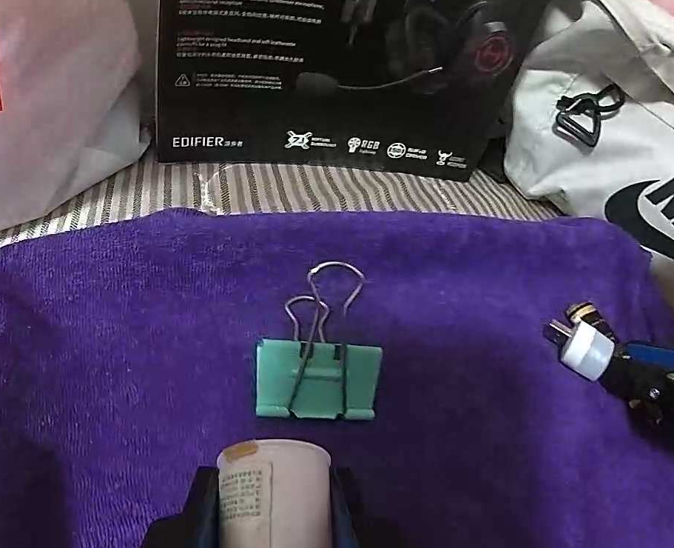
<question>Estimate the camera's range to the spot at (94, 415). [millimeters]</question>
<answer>Roughly 130 mm from the viewpoint.</answer>
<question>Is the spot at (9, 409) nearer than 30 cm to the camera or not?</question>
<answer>Yep.</answer>
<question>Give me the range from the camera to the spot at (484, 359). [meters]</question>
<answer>Depth: 0.193 m.</answer>
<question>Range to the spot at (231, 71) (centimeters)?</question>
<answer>21.9 cm or so.</answer>
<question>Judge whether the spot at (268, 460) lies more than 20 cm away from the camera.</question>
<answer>Nope.</answer>
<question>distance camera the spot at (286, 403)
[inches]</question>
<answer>It's about 5.8 in away.</answer>
